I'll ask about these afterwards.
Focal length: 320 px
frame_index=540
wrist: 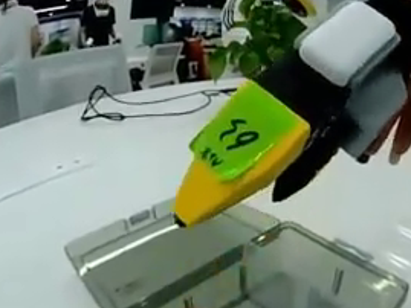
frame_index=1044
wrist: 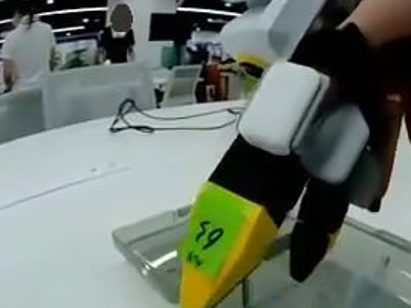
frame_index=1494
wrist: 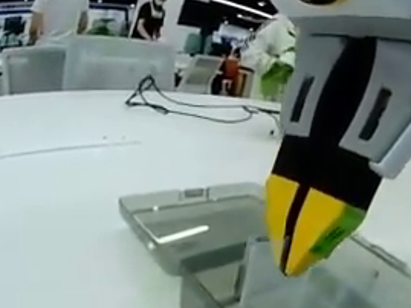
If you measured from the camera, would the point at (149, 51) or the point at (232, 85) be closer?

the point at (149, 51)

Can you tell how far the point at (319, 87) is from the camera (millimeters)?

155 mm

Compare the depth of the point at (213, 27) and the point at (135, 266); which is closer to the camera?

the point at (135, 266)

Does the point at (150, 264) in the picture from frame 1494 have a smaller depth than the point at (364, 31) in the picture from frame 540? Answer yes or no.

no

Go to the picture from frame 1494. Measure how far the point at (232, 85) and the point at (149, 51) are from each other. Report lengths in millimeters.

3025 mm

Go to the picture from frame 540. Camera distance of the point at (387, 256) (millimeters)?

269 mm

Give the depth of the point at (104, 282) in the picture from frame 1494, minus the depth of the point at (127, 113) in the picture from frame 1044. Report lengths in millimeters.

-879 mm

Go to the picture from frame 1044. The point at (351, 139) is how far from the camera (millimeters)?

119 mm

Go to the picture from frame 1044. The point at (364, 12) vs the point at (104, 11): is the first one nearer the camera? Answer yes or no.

yes

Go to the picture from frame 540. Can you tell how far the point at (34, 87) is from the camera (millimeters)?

998 mm

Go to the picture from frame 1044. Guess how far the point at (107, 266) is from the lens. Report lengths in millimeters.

277 mm

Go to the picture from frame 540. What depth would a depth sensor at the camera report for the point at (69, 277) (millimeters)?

266 mm

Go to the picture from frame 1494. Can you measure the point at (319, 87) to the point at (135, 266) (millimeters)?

191 mm

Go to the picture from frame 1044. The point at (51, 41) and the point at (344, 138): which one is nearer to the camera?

the point at (344, 138)

